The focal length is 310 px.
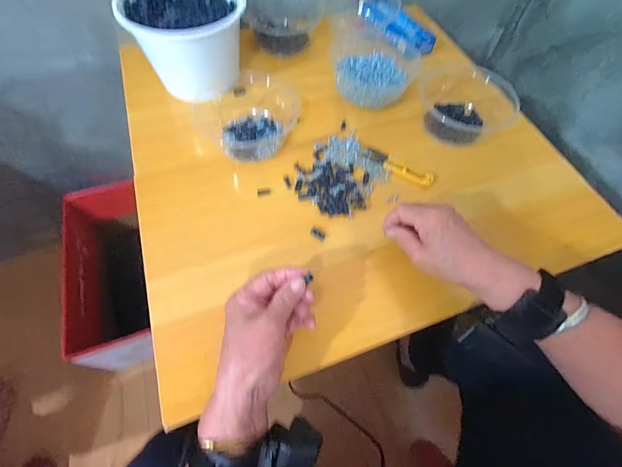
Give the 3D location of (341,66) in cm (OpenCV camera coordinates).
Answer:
(5.0, -27.2, 50.0)

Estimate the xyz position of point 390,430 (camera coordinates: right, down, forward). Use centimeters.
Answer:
(18.7, 46.1, 74.8)

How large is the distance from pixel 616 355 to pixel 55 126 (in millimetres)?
920

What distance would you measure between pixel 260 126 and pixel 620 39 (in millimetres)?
743

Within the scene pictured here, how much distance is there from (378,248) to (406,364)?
50.0 cm

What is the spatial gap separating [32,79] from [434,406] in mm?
1070

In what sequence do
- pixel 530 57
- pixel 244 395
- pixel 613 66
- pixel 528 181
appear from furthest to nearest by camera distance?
pixel 530 57 > pixel 613 66 > pixel 528 181 > pixel 244 395

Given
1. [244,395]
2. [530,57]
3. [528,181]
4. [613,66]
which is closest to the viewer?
[244,395]

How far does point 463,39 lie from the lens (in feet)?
2.853

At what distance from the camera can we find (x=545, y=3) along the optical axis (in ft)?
2.315

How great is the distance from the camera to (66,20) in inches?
19.32

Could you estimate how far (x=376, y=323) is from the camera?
339 mm

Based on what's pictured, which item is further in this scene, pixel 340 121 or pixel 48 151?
pixel 48 151

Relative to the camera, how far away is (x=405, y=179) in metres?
0.428

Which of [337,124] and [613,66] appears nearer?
[337,124]

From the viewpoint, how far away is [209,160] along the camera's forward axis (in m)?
0.439

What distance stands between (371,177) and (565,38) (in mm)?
682

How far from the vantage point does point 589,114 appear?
71.5 cm

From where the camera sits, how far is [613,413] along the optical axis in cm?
27.1

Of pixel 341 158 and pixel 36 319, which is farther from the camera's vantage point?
pixel 36 319

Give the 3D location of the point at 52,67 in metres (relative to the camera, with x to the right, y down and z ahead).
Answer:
(-0.459, -0.295, 0.552)

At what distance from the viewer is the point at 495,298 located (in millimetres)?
283

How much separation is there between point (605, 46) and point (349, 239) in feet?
2.420
